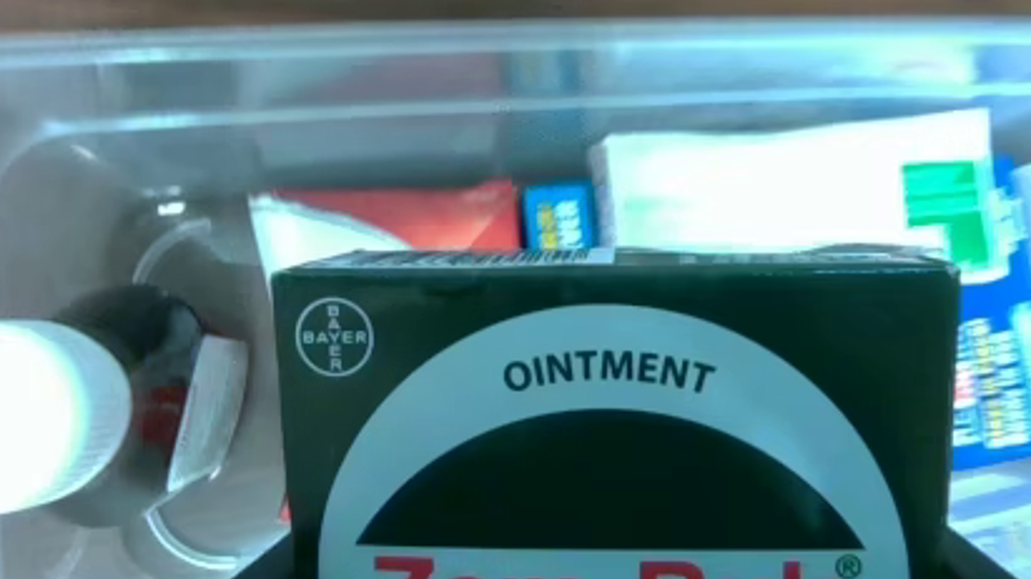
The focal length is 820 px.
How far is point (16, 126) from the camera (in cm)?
15.7
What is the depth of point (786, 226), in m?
0.221
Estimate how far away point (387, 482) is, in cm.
7.6
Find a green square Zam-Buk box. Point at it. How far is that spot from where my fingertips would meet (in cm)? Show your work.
Where the fingertips would meet: at (591, 566), depth ≈ 9.5 cm
Green square Zam-Buk box: at (618, 439), depth ≈ 7.4 cm
Forward = object depth - fingertip depth = 7.4 - 9.5 = -2.1 cm
Right of the fingertips ≈ 0.3 cm
Down from the fingertips ≈ -1.9 cm
Distance = √(forward² + right² + down²) = √((-2.1)² + 0.3² + (-1.9)²) = 2.8 cm
